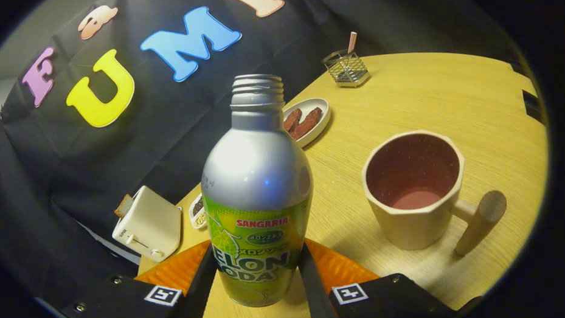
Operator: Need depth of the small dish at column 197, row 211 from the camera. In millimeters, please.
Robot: 430 mm
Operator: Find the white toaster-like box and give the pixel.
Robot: column 149, row 224
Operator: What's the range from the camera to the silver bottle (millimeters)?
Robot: 83 mm
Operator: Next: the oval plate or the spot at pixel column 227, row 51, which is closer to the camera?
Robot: the oval plate
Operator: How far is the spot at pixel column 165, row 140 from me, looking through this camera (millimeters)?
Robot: 616 mm
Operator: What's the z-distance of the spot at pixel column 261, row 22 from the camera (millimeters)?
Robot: 649 mm
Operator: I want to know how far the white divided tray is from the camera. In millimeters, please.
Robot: I don't see the white divided tray anywhere in the frame.
